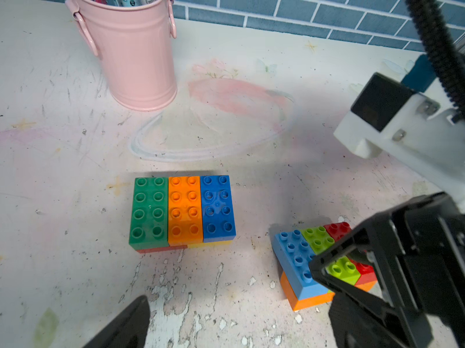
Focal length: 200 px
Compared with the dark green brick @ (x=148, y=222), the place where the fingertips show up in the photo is lower.
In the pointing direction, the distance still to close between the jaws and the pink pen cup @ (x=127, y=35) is 0.181 m.
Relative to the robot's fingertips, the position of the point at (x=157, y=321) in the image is lower.
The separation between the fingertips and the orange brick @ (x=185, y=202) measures 0.121 m.
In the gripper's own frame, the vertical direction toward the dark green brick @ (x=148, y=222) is down.
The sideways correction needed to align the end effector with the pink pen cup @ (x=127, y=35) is 0.115 m to the left.
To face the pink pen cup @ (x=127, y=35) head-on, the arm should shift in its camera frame up.
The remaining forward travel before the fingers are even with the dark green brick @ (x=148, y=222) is 0.086 m.
